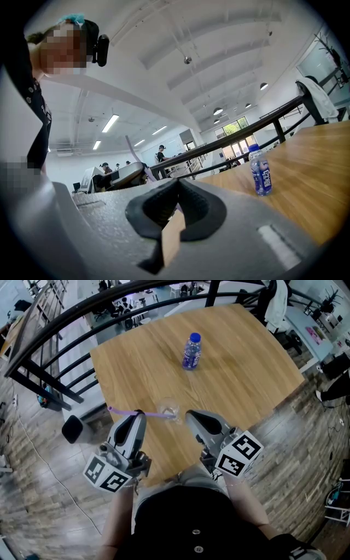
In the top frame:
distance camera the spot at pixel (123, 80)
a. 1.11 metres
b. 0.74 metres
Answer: a.
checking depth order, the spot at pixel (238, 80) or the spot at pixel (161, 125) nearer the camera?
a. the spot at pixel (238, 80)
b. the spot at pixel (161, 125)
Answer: a.
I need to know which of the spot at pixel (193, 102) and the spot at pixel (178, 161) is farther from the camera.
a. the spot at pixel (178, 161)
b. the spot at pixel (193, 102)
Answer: b.
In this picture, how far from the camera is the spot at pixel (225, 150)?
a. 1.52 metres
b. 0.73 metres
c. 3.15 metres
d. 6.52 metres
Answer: d.
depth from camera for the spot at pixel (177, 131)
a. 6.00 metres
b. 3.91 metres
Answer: a.
